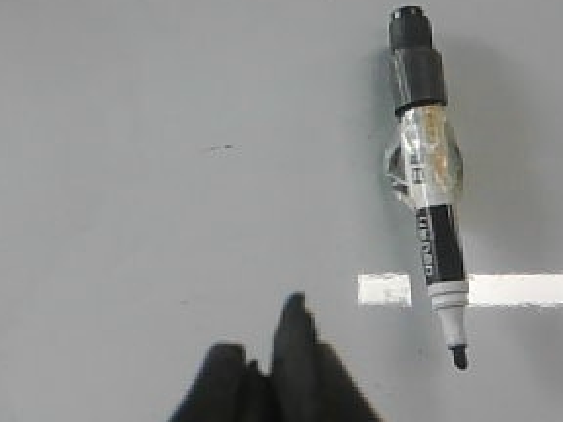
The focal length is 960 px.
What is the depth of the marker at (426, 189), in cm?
36.6
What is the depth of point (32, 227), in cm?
37.5
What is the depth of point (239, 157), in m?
0.379
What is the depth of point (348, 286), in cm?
36.8
